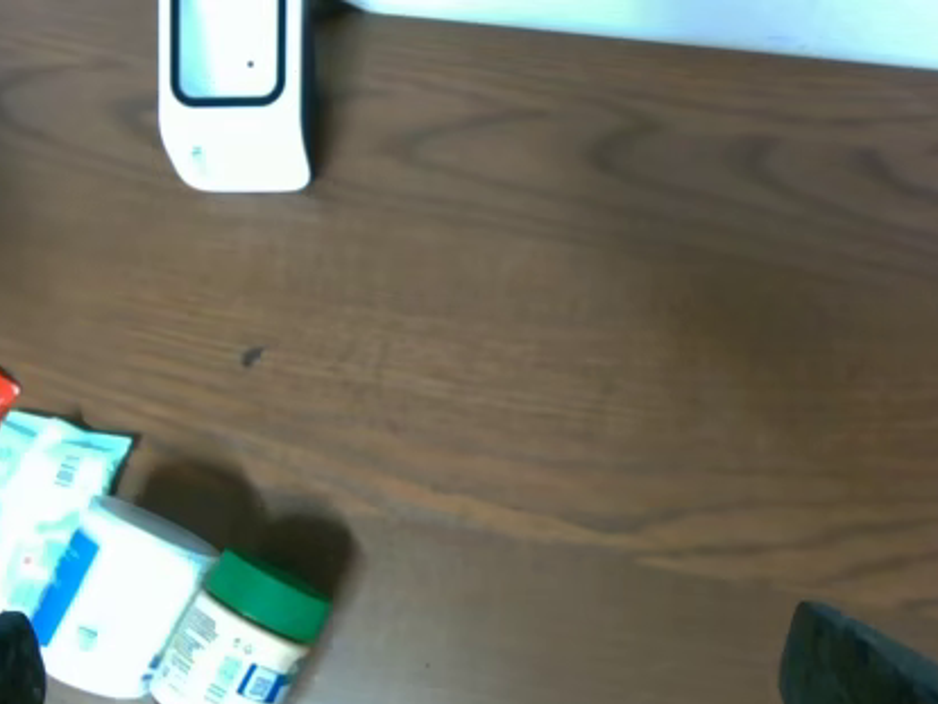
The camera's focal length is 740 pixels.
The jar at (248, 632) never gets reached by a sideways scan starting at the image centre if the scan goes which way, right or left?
right
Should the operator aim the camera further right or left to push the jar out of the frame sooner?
right
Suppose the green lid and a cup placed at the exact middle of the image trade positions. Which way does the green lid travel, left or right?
right
